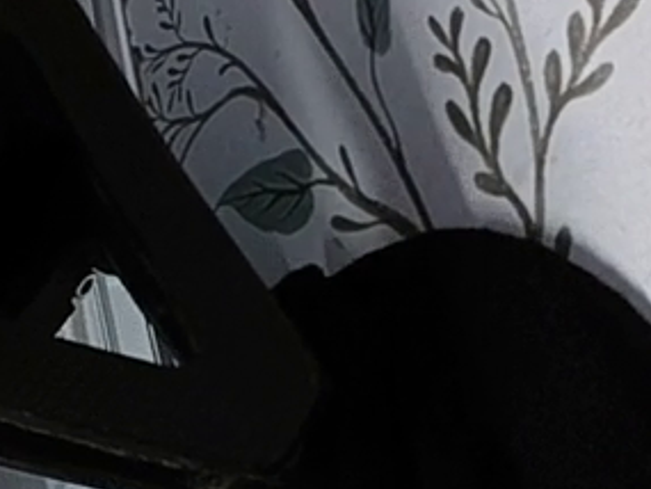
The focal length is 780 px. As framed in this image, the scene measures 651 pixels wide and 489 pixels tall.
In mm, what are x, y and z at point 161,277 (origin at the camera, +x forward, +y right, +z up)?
(90, -19, -4)

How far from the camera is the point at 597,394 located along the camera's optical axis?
0.083m

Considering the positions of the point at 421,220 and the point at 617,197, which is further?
the point at 421,220

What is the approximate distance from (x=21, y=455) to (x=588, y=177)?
9.3 cm

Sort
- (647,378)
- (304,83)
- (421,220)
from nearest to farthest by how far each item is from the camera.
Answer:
1. (647,378)
2. (421,220)
3. (304,83)

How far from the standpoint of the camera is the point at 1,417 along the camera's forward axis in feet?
0.271

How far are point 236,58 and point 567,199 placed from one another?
85 mm

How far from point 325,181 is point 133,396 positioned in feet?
0.186

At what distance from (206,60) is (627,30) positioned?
102 mm

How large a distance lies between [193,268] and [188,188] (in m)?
0.010

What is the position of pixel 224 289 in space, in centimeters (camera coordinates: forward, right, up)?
(9.2, -1.2, -0.5)

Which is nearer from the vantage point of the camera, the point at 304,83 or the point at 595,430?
the point at 595,430

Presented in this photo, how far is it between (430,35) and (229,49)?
0.193 ft

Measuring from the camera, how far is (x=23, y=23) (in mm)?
93

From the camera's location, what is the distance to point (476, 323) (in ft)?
0.322

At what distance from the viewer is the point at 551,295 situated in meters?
0.089

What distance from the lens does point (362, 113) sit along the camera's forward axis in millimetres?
122

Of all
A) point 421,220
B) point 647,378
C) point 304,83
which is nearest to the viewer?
point 647,378

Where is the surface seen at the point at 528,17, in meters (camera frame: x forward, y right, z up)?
(0.095, 0.026, 0.029)

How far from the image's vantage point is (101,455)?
0.374 feet

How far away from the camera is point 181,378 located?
0.087 metres

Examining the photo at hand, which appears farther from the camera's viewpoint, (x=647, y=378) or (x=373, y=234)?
(x=373, y=234)

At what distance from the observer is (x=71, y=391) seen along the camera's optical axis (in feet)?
0.272
